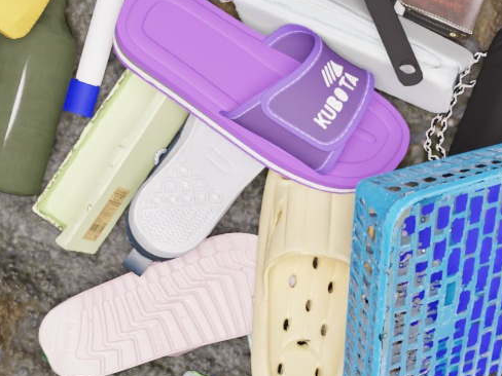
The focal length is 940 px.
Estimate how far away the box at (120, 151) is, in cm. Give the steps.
Endpoints: (159, 91), (57, 244)
Physical size ~ 16.6 cm
Size in the image = sqrt((159 - 57)**2 + (244 - 91)**2) = 184 px
Distance = focal length * physical size / size in the image = 940 * 16.6 / 184 = 84.8 cm
